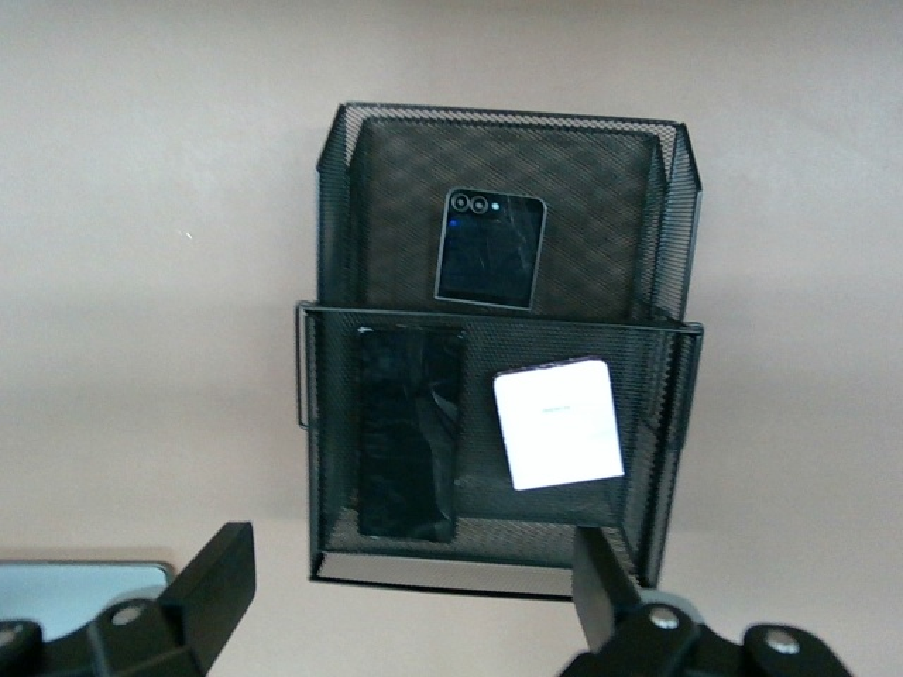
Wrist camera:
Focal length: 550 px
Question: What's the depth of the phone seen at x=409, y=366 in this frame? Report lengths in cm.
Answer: approx. 38.1 cm

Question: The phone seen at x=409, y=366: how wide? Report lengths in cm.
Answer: approx. 7.0 cm

